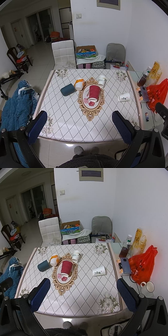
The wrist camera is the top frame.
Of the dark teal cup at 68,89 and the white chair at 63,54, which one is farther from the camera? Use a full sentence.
Given the white chair at 63,54 and the dark teal cup at 68,89, the farther one from the lens is the white chair.
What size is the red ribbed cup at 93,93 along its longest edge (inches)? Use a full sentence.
Measured along its longest side, the red ribbed cup at 93,93 is about 5.3 inches.
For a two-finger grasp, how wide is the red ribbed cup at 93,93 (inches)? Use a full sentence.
For the red ribbed cup at 93,93, the width is 3.3 inches.
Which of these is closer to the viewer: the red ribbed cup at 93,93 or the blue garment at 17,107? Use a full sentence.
Out of the red ribbed cup at 93,93 and the blue garment at 17,107, closest to the camera is the red ribbed cup.
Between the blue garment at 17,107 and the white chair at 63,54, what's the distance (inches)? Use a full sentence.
As the crow flies, the blue garment at 17,107 to the white chair at 63,54 is 46.6 inches.
